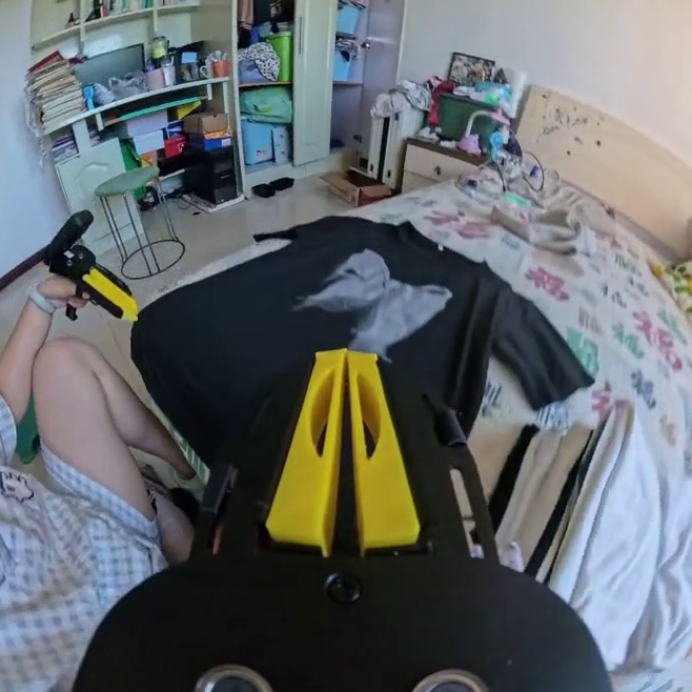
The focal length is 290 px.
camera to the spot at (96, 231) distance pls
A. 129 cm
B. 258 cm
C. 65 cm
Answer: A.
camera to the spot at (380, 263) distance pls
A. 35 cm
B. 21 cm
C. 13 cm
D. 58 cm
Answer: D.
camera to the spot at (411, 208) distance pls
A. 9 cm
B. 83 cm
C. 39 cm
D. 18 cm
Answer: B.
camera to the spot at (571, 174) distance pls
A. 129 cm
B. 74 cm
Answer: A.
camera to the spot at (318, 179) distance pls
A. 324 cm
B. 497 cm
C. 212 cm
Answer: C.
